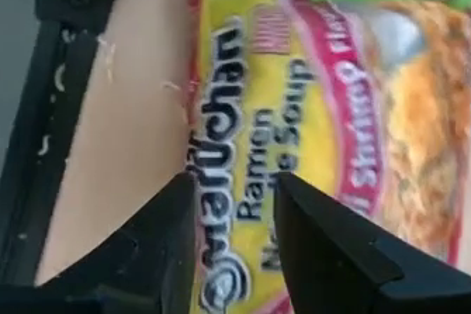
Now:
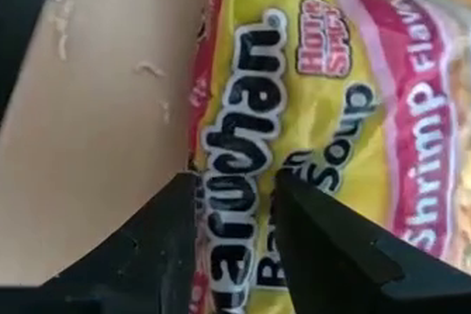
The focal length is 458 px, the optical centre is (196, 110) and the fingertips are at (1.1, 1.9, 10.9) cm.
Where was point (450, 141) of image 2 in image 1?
[374, 103]
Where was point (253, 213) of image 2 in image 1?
[231, 167]
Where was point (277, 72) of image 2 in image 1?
[241, 55]
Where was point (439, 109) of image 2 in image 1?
[362, 79]
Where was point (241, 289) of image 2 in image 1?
[222, 222]
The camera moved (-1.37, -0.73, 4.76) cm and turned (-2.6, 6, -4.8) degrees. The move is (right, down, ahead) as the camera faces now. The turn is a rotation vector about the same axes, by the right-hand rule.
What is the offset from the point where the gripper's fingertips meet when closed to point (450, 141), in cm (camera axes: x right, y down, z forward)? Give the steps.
Same point in image 1: (374, 103)
Lens distortion: small
Corrected for the turn = (374, 103) rotated by (2.6, -6, 4.8) degrees = (322, 95)
Shift in x = 322 − 450 = -128 px
Pixels from centre = 322 − 196 = 126 px
Depth = (focal length × move right − pixels from centre × move ahead) ÷ shift = (458 × (-1.37) − 126 × 4.76) ÷ (-128) = (-627.46 − 599.76) ÷ (-128) = -1227.22 ÷ (-128) = 9.6 cm
Right of the camera = (x − centre x) × depth ÷ focal length = (450 − 196) × 9.6 ÷ 458 = 5.3 cm
Down from the camera = (y − centre y) × depth ÷ focal length = (141 − 110) × 9.6 ÷ 458 = 0.6 cm
From the fingertips = (right, down, depth) − fingertips = (5.3, 0.6, 9.6) − (1.1, 1.9, 10.9) = (4.2, -1.3, -1.3) cm
Is that point where the fingertips would close? maybe
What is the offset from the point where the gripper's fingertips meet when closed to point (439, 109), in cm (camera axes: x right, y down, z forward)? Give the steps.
Same point in image 1: (362, 79)
Lens distortion: small
Corrected for the turn = (362, 79) rotated by (2.6, -6, 4.8) degrees = (313, 71)
Shift in x = 313 − 439 = -126 px
Pixels from centre = 313 − 196 = 117 px
Depth = (focal length × move right − pixels from centre × move ahead) ÷ shift = (458 × (-1.37) − 117 × 4.76) ÷ (-126) = (-627.46 − 556.92) ÷ (-126) = -1184.38 ÷ (-126) = 9.4 cm
Right of the camera = (x − centre x) × depth ÷ focal length = (439 − 196) × 9.4 ÷ 458 = 5.0 cm
Down from the camera = (y − centre y) × depth ÷ focal length = (109 − 110) × 9.4 ÷ 458 = 0.0 cm
From the fingertips = (right, down, depth) − fingertips = (5.0, 0.0, 9.4) − (1.1, 1.9, 10.9) = (3.9, -1.9, -1.5) cm
Is that point where the fingertips would close? no
